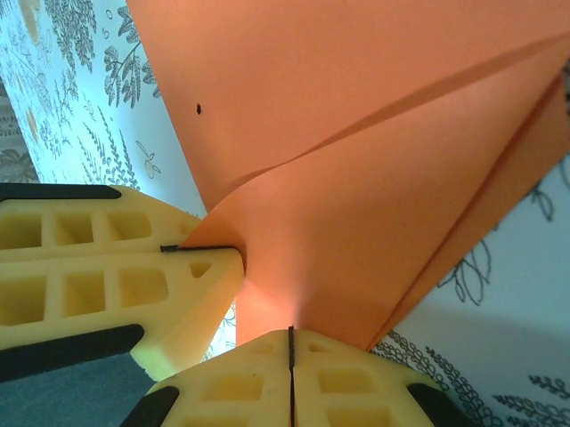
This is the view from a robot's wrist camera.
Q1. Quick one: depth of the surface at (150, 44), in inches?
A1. 4.1 inches

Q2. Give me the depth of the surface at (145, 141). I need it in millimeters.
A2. 138 millimeters

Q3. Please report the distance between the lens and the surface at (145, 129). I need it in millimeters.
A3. 134 millimeters

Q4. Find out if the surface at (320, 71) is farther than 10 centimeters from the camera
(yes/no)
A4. No

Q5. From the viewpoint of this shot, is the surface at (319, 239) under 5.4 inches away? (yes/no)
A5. Yes

